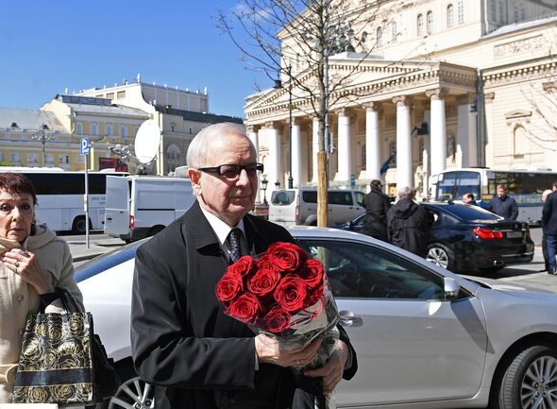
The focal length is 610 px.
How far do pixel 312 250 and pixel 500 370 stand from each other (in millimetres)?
1711

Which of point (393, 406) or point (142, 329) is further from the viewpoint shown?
point (393, 406)

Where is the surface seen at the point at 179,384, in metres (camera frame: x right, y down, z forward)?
(-0.30, 0.55, 1.85)

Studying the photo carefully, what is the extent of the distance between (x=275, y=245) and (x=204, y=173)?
1.61ft

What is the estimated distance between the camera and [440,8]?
65662 mm

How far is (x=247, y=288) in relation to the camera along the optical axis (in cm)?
170

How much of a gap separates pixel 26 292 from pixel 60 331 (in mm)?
250

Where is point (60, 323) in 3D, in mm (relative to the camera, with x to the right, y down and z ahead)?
(-893, 488, 2498)

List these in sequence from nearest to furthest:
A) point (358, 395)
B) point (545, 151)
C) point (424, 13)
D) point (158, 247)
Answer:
point (158, 247) → point (358, 395) → point (545, 151) → point (424, 13)

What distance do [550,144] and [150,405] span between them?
5468 cm

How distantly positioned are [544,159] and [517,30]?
39.3 feet

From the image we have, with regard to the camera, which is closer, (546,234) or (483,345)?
(483,345)

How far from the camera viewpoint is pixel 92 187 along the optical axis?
1316 inches

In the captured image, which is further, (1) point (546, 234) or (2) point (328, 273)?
(1) point (546, 234)

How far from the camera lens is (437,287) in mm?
4747

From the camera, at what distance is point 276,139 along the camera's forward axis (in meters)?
76.9

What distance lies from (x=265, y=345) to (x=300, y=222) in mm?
28600

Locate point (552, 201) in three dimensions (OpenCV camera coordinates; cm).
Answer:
(584, -6, 1308)

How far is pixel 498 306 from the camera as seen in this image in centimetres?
471

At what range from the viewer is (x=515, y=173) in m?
37.7

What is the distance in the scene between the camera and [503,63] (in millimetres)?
57244

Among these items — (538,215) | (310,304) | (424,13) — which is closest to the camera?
(310,304)

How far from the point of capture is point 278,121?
75977 mm
